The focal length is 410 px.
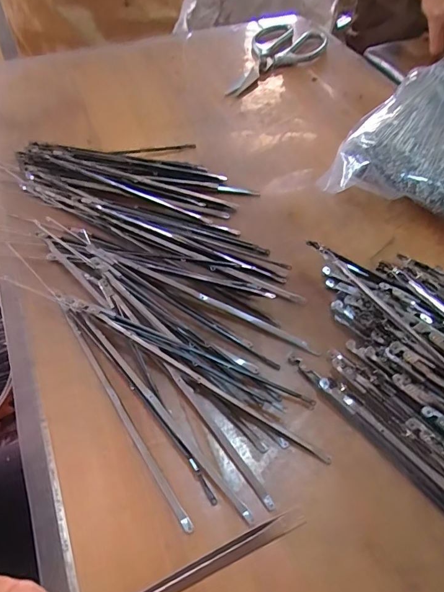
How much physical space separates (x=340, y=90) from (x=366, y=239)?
249 millimetres

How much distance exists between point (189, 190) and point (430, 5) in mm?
404

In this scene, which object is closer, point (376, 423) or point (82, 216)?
point (376, 423)

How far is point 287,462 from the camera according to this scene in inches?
9.64

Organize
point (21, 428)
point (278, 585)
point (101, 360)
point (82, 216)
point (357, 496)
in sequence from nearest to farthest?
point (278, 585)
point (357, 496)
point (21, 428)
point (101, 360)
point (82, 216)

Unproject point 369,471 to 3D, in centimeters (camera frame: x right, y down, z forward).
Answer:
(8.6, 10.2, 24.0)

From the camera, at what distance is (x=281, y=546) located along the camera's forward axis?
218 millimetres

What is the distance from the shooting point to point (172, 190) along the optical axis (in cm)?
37.1

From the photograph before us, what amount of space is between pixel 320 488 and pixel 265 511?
0.035 metres

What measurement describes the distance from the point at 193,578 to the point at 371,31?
0.852 m

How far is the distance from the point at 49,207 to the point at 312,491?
30.2 centimetres

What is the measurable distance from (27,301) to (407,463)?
27.6 cm

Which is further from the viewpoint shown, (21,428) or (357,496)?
(21,428)

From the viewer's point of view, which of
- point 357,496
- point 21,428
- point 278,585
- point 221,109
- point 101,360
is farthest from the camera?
point 221,109

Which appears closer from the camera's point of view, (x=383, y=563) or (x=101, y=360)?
(x=383, y=563)

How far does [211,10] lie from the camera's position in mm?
805

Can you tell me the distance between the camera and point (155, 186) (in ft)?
1.223

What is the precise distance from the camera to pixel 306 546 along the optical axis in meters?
0.218

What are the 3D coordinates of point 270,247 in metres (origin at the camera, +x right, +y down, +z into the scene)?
(0.041, -0.041, 0.344)

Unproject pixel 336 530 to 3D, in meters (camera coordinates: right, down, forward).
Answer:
(0.062, 0.127, 0.222)

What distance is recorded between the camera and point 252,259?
1.089 ft

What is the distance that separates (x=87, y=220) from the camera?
0.351 metres

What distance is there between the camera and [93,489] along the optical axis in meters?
0.234
